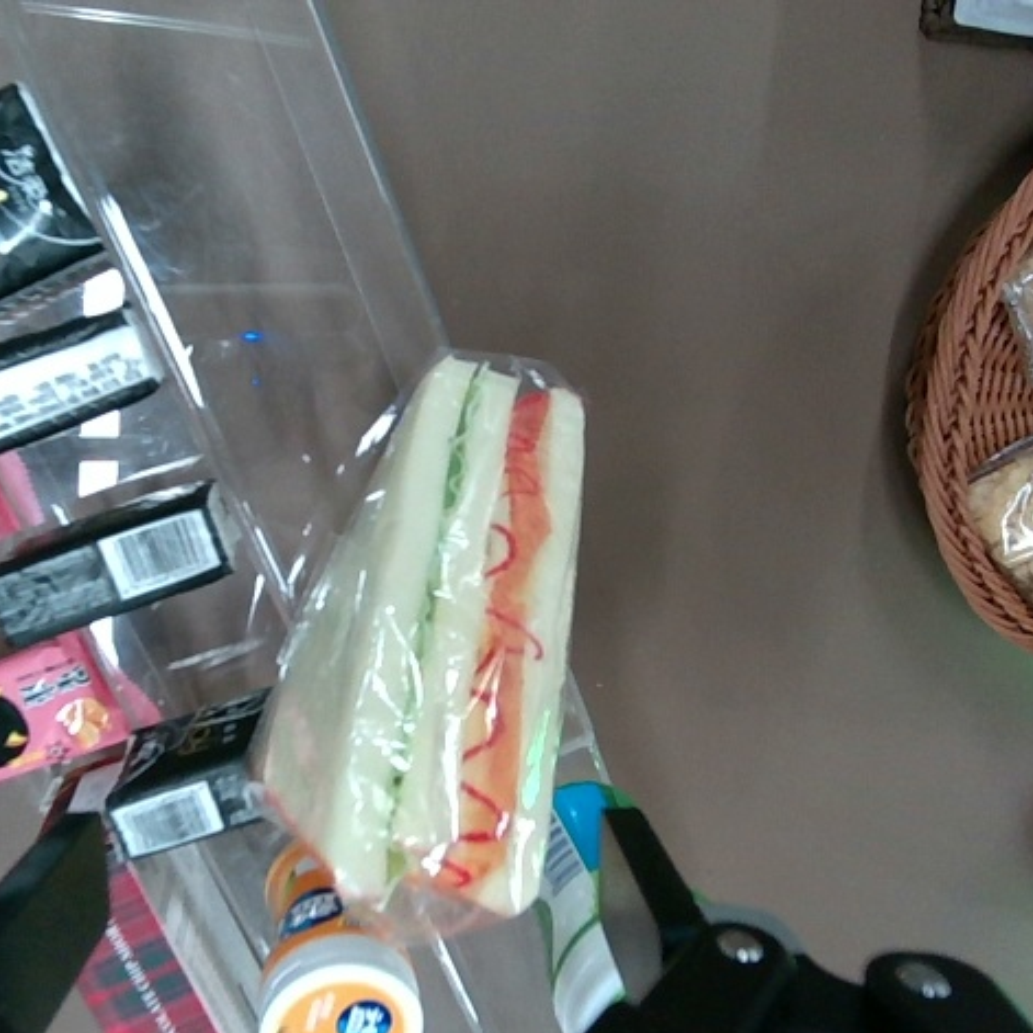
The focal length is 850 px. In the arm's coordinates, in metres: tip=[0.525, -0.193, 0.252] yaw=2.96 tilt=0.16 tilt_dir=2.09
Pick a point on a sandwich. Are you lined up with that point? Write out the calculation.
Sandwich: pixel (437, 637)
Spot straight below the gripper: (357, 781)
Error right in the picture ≈ 0.020 m
Error up in the picture ≈ 0.019 m
Picture right, in the arm's axes = (cos(yaw), sin(yaw)) = (cos(2.96), sin(2.96)) = (-0.984, 0.181)
Picture up, in the arm's axes = (-sin(yaw), cos(yaw)) = (-0.181, -0.984)
Move = error right · picture right + error up · picture up = 0.020 · (-0.984, 0.181) + 0.019 · (-0.181, -0.984) = (-0.023, -0.015) m
Goal = tip + move = (0.525, -0.193) + (-0.023, -0.015) = (0.502, -0.208) m
Length of the move = √((-0.023)² + (-0.015)²) = 0.027 m
Lined up (within 0.02 m)? 0.027 ≥ 0.02, so no
